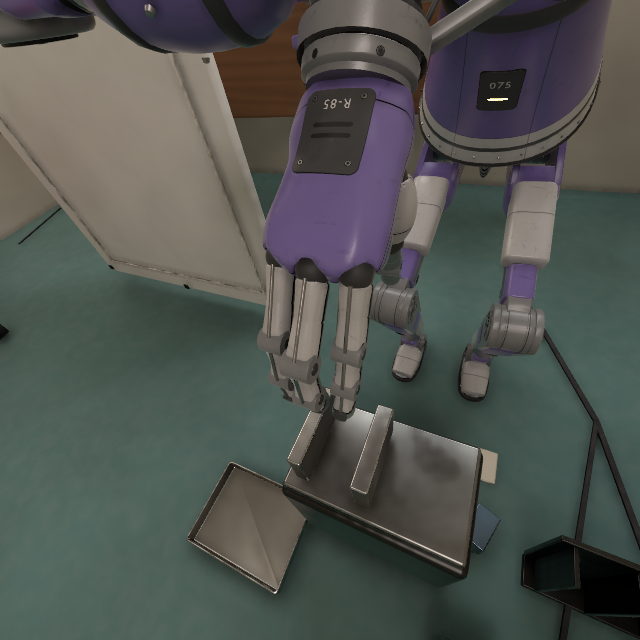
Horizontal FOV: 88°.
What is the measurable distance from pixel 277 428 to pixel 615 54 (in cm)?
175.5

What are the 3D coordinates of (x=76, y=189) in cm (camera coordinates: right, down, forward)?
(-89.1, -47.8, 120.2)

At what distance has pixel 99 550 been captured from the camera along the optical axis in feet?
2.78

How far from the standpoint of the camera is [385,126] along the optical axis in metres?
0.15

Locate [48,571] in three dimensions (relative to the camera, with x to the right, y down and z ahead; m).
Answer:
(-0.688, 0.637, 0.833)

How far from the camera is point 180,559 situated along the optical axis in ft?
2.64

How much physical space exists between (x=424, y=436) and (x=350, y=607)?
0.44 m

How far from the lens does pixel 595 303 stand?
1.11 m

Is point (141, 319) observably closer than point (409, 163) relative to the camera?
Yes

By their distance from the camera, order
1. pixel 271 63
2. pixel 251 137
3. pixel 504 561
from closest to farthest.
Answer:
pixel 504 561
pixel 271 63
pixel 251 137

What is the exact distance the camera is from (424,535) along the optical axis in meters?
0.49

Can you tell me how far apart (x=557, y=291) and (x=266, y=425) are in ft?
3.61

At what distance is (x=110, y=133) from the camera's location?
3.028ft

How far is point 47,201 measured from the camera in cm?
230.5

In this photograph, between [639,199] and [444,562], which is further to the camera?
[639,199]

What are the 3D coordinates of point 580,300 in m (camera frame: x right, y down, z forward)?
(0.891, -0.067, 1.123)

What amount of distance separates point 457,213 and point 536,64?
123.6 centimetres

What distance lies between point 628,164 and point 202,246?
177.6cm

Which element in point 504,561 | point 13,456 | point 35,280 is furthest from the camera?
point 35,280

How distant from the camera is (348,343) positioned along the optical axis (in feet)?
0.54

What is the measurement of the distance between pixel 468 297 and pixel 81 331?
62.80 inches

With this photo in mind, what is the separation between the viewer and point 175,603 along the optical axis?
750 mm

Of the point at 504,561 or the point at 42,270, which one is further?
the point at 42,270
